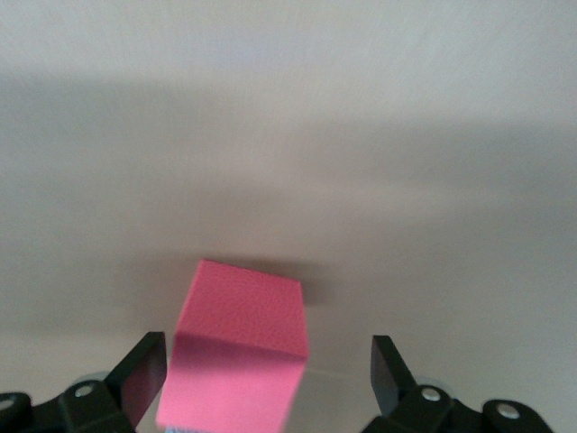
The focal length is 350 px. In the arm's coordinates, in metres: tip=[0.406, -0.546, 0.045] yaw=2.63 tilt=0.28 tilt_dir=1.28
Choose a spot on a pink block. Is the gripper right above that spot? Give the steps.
Pink block: at (241, 345)
Spot straight below the gripper: (269, 352)
Error right in the image ≈ -0.011 m
Error up in the image ≈ 0.018 m
Image right, in the arm's axes = (cos(yaw), sin(yaw)) = (cos(2.63), sin(2.63)) = (-0.872, 0.490)
Image up, in the arm's axes = (-sin(yaw), cos(yaw)) = (-0.490, -0.872)
Move = error right × image right + error up × image up = -0.011 × (-0.872, 0.490) + 0.018 × (-0.490, -0.872) = (0.001, -0.021) m
Target = tip + move = (0.406, -0.546) + (0.001, -0.021) = (0.407, -0.567) m
Distance to move = √(0.001² + (-0.021)²) = 0.021 m
Lined up (within 0.02 m)? 0.021 ≥ 0.02, so no
